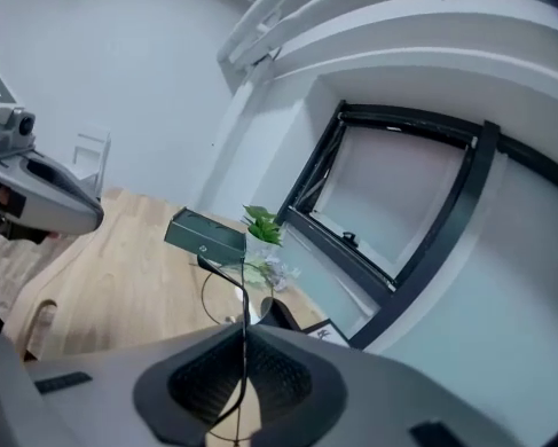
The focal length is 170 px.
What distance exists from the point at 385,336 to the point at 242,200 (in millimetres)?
1172

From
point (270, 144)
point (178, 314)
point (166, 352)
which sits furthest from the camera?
point (270, 144)

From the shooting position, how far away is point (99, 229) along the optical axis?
12.21 inches

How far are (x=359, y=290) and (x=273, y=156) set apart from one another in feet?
2.988

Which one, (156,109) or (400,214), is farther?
(156,109)

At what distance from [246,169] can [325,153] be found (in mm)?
590

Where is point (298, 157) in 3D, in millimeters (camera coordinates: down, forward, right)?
(-446, 1156, 137)

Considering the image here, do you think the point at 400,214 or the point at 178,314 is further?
the point at 400,214

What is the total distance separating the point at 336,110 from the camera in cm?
111.4

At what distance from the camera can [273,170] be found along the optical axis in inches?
43.71

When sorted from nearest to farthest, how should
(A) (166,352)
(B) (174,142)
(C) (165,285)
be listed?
(A) (166,352), (C) (165,285), (B) (174,142)

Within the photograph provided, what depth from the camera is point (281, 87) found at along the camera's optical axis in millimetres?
1279

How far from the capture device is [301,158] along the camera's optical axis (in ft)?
3.853

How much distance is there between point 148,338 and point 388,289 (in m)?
0.848

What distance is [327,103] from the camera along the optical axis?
1.071 meters

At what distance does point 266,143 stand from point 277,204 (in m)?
0.441

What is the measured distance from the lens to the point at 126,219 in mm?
419

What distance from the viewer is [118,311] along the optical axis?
195 mm

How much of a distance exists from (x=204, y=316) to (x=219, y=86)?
2.100m

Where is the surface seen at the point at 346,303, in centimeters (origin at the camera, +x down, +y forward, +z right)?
(40.4, 83.0, 36.1)

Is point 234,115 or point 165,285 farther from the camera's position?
point 234,115

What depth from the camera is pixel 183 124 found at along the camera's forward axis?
1.511 m

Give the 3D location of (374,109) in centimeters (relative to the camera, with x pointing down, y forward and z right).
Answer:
(-71.3, 94.9, 60.7)
